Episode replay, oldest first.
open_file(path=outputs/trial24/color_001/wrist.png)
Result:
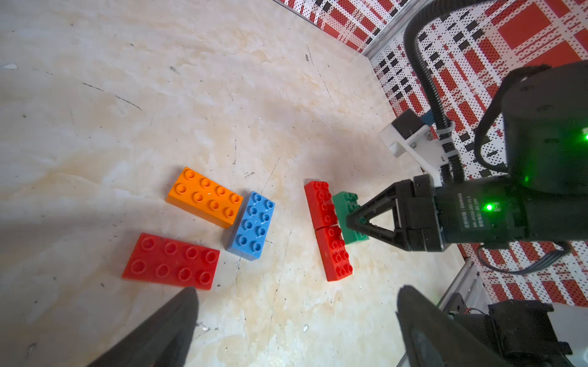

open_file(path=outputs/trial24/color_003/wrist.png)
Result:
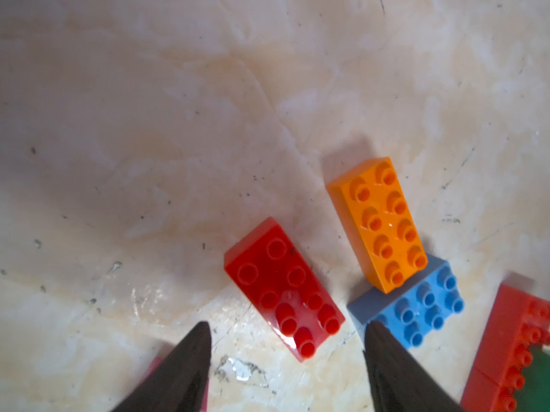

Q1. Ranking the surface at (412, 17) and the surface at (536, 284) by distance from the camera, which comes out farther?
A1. surface at (536, 284)

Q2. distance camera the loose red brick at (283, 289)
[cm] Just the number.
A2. 11.3

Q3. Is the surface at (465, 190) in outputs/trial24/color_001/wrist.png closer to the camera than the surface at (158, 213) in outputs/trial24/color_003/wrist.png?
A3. no

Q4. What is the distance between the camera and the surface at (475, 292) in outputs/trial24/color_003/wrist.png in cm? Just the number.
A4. 16.4

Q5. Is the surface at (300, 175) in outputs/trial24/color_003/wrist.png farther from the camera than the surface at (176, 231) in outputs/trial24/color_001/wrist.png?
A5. no

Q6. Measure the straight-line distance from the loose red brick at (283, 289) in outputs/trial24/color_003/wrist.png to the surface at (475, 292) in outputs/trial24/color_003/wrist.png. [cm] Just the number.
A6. 15.4

